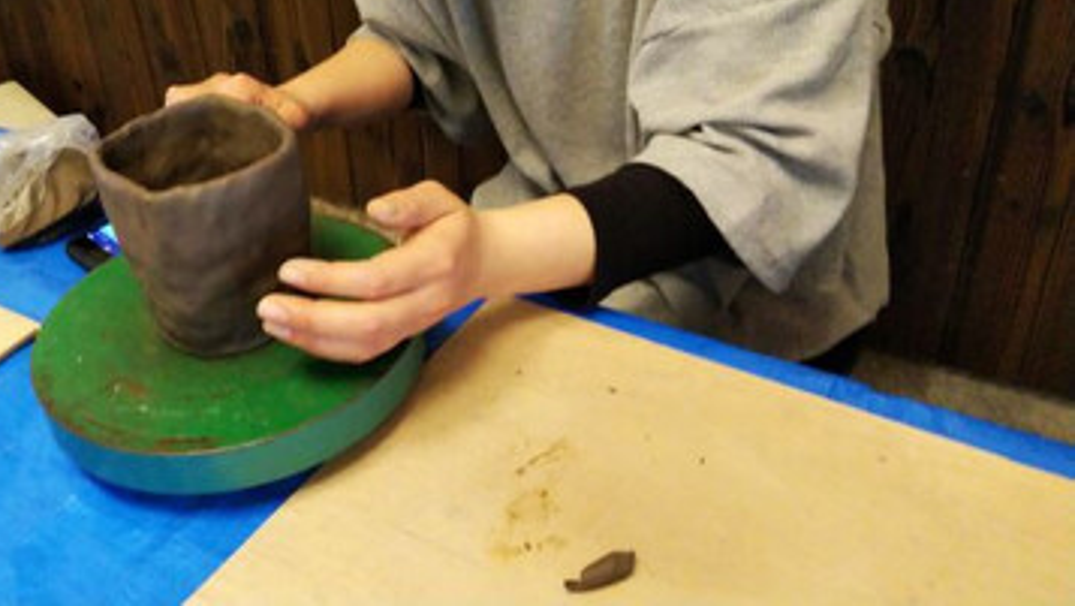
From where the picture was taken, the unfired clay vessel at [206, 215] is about 64.6 centimetres away.
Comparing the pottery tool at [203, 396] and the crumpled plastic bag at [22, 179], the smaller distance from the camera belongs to the pottery tool.
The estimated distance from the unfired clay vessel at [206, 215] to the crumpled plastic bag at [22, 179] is 31.9 centimetres.
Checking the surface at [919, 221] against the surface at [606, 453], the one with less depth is the surface at [606, 453].
